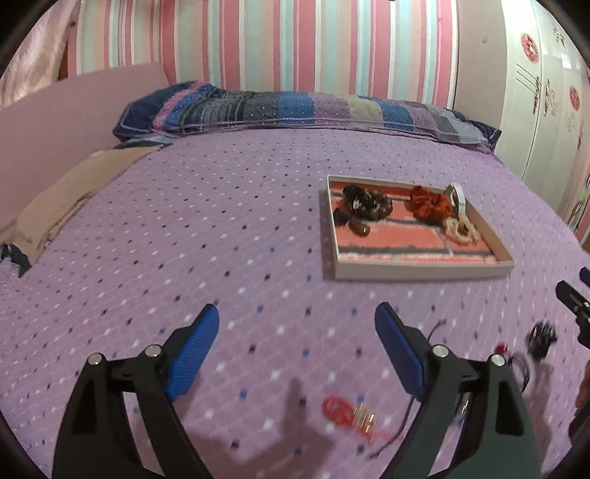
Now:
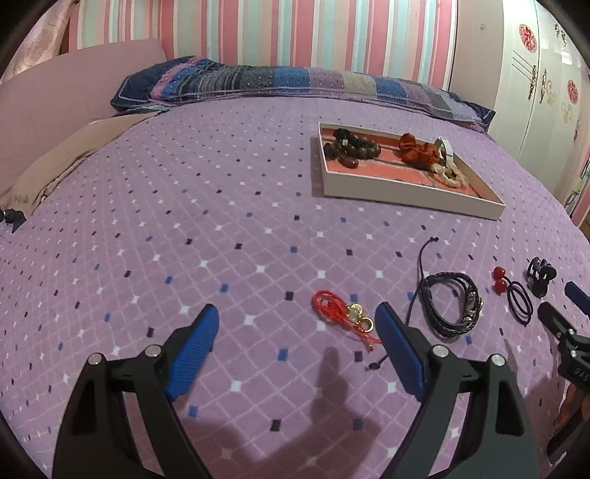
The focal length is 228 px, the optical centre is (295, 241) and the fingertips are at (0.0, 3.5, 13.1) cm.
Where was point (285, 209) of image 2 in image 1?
[296, 300]
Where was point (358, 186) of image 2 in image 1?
[370, 270]
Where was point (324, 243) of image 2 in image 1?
[335, 343]
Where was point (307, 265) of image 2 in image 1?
[319, 369]
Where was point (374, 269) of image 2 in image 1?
[381, 368]
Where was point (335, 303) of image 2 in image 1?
[343, 406]
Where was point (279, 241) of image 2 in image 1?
[291, 342]
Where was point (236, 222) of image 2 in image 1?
[248, 319]
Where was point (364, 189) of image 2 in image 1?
[376, 273]
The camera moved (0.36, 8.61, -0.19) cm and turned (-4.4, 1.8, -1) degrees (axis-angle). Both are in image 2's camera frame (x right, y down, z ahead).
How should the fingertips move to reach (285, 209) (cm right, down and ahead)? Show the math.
Same point in image 1: (296, 300)
Lens distortion: small
Without the rotation = (296, 300) rotated by (4.4, -1.8, 1) degrees = (288, 282)
Parallax in y = 282 − 209 = 73 px
Pixels from centre = 282 − 241 = 41 px
Depth = (focal length × move down − pixels from centre × move ahead) / parallax = (228 × 8.61 − 41 × (-0.19)) / 73 = (1963.08 − (-7.79)) / 73 = 1970.87 / 73 = 27.0 cm
Right of the camera = (x − centre x) × depth / focal length = (285 − 295) × 27.0 / 228 = -1.2 cm
Down from the camera = (y − centre y) × depth / focal length = (209 − 241) × 27.0 / 228 = -3.8 cm
From the fingertips = (right, down, depth) − fingertips = (-1.2, -3.8, 27.0) − (0.0, 3.5, 13.1) = (-1.2, -7.3, 13.9) cm
Between the fingers? no
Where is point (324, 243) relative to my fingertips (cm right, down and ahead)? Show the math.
Same point in image 1: (335, 343)
Lens distortion: too large to triangulate
Depth by eye ≈ 22.4 cm
Right of the camera = (x − centre x) × depth / focal length = (324 − 295) × 22.4 / 228 = 2.8 cm
Down from the camera = (y − centre y) × depth / focal length = (243 − 241) × 22.4 / 228 = 0.2 cm
From the fingertips = (right, down, depth) − fingertips = (2.8, 0.2, 22.4) − (0.0, 3.5, 13.1) = (2.8, -3.3, 9.3) cm
Between the fingers? no
